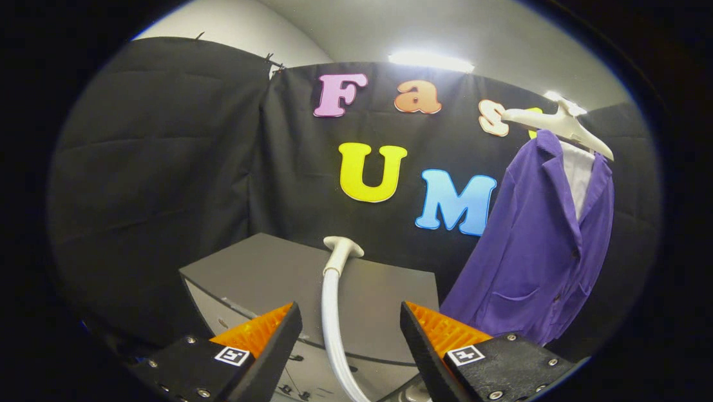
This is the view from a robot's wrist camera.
Between the grey box at column 267, row 272 and the white steamer hose at column 333, row 337, the one closer to the camera is the white steamer hose.
Seen from the camera, of pixel column 387, row 337 and pixel column 322, row 150 the further one is pixel column 322, row 150.
Pixel column 490, row 270 lies at roughly 354 millimetres from the camera.
The estimated depth of pixel column 207, row 97 from the camera is 646 millimetres.
Between pixel column 225, row 262 and pixel column 501, row 105, the lens is nearest to pixel column 225, row 262.
The distance separating the grey box at column 267, row 272 and the white steamer hose at column 333, row 337 is roughly 254 millimetres.
Pixel column 375, row 279 sits 442 millimetres from the camera.
